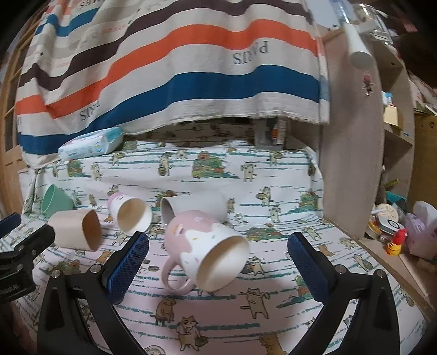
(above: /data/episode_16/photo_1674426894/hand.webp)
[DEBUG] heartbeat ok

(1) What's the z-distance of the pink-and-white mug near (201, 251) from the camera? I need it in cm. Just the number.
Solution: 16
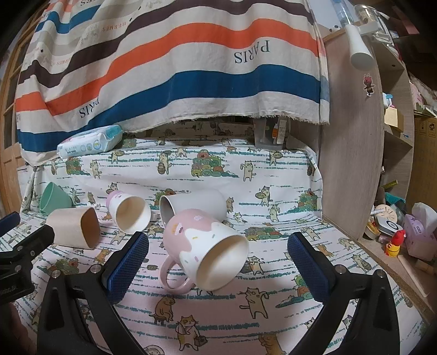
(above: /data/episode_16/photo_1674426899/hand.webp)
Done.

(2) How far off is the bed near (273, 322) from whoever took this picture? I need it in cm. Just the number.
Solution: 13
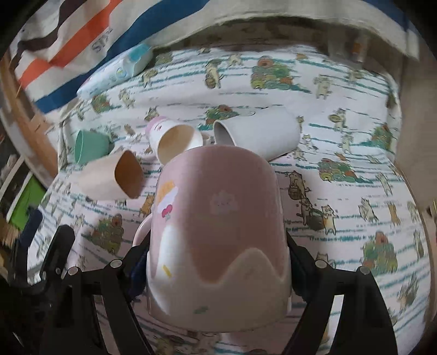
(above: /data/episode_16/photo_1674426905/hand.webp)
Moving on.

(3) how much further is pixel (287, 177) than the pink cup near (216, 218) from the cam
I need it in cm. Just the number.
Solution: 16
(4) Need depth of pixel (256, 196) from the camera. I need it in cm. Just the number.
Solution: 8
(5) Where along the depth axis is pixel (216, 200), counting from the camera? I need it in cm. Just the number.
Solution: 8
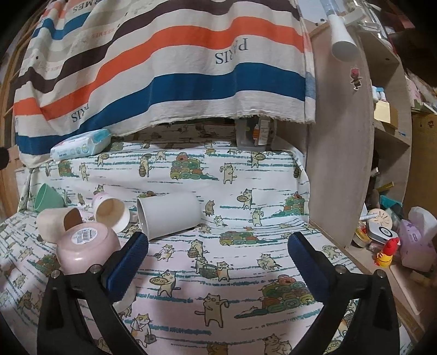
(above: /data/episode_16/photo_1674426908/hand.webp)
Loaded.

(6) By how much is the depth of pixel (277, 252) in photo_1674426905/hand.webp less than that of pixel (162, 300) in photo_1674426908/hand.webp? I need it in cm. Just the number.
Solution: 9
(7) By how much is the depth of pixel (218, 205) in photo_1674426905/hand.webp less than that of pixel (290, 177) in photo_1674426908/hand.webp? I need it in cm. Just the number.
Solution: 34
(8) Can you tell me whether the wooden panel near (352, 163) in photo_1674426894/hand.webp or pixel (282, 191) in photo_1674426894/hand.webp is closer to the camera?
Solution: wooden panel near (352, 163) in photo_1674426894/hand.webp
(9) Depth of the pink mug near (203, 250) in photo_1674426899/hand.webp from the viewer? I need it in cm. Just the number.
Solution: 16
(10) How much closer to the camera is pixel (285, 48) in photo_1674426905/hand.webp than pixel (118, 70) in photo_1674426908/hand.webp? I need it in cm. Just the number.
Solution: 9
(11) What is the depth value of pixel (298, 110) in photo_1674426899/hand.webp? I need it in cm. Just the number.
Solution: 31
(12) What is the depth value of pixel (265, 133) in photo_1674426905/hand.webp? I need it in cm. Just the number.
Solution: 20
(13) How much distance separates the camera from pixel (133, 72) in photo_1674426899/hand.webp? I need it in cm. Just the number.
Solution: 33
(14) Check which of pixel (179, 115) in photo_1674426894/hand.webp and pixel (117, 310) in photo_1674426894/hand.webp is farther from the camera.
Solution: pixel (179, 115) in photo_1674426894/hand.webp
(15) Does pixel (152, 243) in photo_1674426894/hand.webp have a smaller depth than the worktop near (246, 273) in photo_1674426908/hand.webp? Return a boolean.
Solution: false
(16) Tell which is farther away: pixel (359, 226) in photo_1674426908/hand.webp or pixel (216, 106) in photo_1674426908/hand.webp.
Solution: pixel (216, 106) in photo_1674426908/hand.webp
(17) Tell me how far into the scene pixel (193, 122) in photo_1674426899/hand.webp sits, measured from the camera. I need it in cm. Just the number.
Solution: 50
